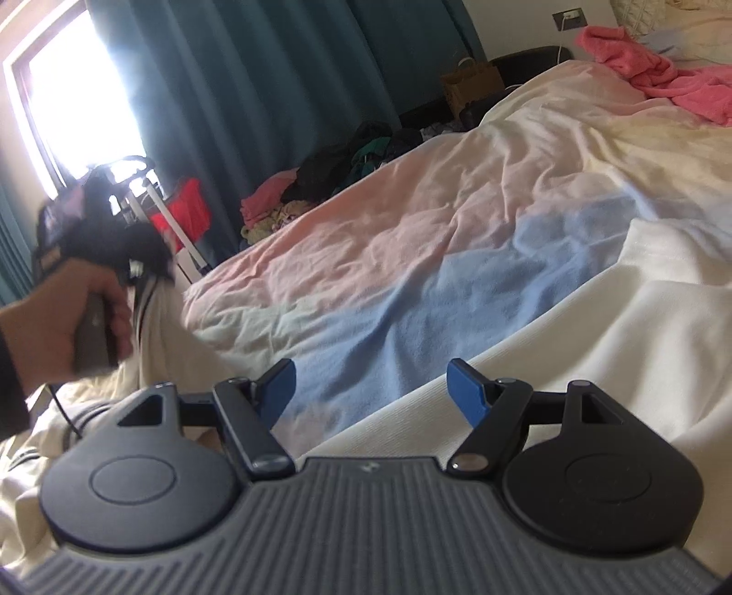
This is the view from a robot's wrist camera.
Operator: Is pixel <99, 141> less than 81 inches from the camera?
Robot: Yes.
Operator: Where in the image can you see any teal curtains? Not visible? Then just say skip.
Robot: <238, 92>
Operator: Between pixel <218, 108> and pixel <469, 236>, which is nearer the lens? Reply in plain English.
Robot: The closer one is pixel <469, 236>.
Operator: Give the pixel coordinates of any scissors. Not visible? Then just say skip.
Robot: skip
